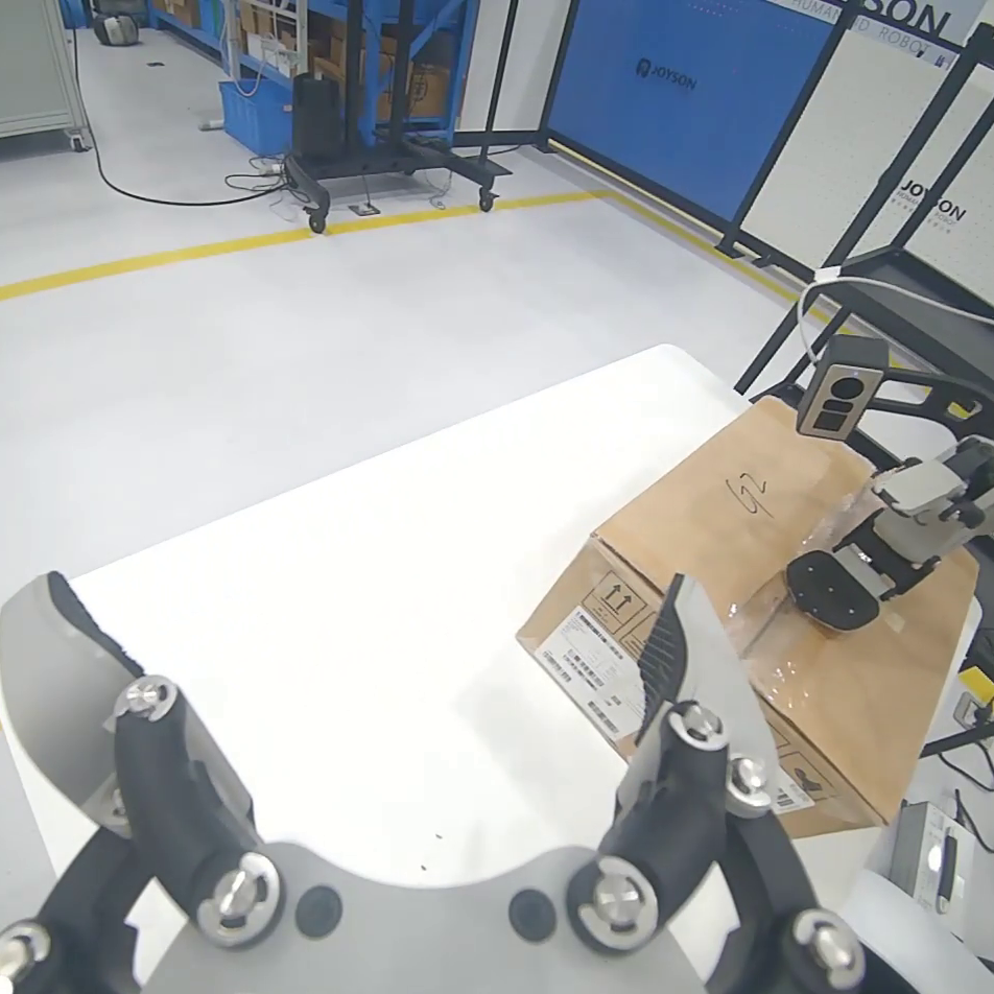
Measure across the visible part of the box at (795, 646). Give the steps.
Physical size ~ 24.0 cm
Endpoints: (617, 511), (922, 743)
Size in the image = sqrt((922 - 617)**2 + (743 - 511)**2) = 383 px
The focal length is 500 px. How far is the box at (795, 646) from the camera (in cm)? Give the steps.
Depth = focal length * physical size / size in the image = 500 * 24.0 / 383 = 31.3 cm
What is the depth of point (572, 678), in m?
0.427
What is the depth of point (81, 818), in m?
0.331
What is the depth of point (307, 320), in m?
1.744
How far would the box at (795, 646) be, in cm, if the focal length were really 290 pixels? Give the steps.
Depth = focal length * physical size / size in the image = 290 * 24.0 / 383 = 18.2 cm
